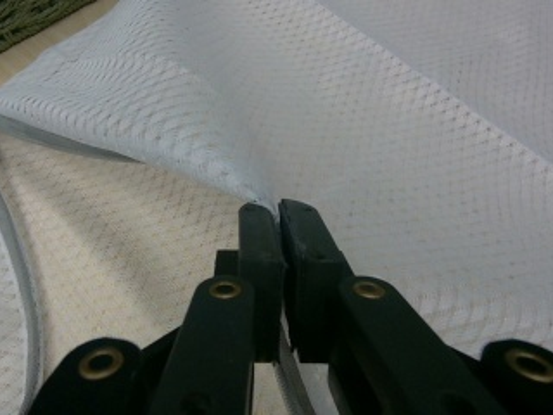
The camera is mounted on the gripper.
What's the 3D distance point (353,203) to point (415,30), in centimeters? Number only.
13.2
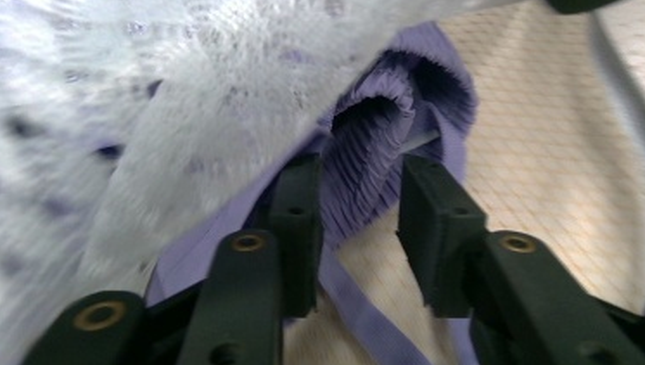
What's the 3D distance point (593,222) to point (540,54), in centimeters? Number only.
8.5
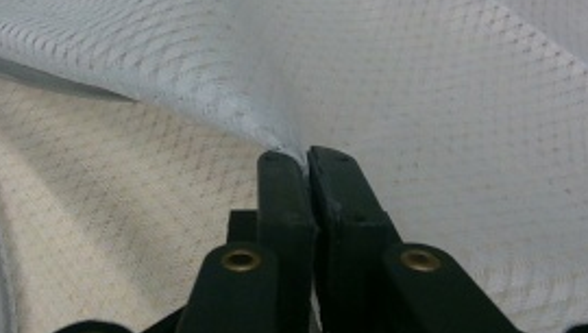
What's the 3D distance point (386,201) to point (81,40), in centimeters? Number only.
12.4
